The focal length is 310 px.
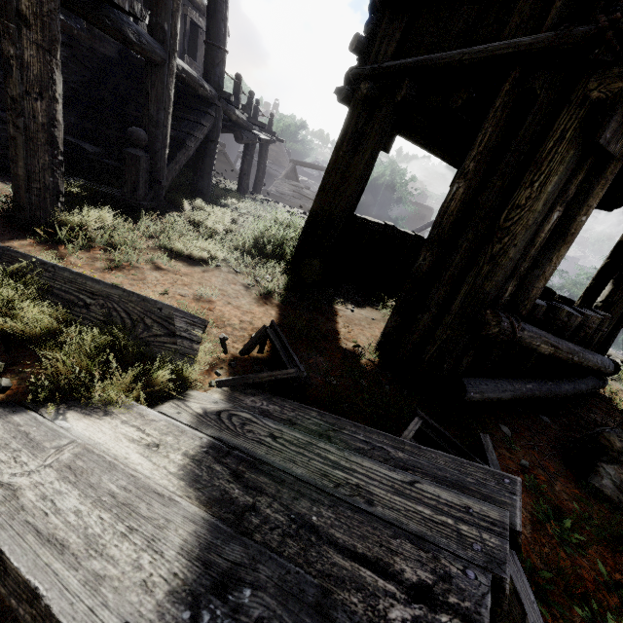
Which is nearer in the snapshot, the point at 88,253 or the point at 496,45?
the point at 496,45

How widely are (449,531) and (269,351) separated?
1.97 metres

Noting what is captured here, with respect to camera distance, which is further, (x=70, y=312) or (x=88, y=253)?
(x=88, y=253)

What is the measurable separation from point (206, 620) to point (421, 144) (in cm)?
652

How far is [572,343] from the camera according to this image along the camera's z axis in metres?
3.51

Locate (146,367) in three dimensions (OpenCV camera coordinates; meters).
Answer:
(-1.08, 0.37, 2.04)

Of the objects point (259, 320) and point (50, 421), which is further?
point (259, 320)

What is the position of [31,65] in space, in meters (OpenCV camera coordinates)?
(-2.57, -2.25, 2.86)

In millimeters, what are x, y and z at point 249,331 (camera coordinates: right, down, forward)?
(-598, 193, 3016)

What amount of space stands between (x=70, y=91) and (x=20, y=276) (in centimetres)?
576

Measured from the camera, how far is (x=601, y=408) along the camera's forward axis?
169 inches

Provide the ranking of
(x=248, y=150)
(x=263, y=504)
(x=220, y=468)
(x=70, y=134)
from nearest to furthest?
(x=263, y=504), (x=220, y=468), (x=70, y=134), (x=248, y=150)

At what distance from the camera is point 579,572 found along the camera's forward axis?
181 centimetres

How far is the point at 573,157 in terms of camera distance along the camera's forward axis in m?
2.28

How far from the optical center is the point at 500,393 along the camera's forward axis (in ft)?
9.93

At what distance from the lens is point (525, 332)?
8.97ft

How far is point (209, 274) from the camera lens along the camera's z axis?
3.94 metres

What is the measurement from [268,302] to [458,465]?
273 cm

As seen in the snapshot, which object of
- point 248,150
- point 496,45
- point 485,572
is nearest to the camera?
point 485,572

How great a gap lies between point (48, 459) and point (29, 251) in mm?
2798

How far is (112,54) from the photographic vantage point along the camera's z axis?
650cm

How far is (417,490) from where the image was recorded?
1193 mm

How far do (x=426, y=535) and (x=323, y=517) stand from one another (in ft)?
1.04
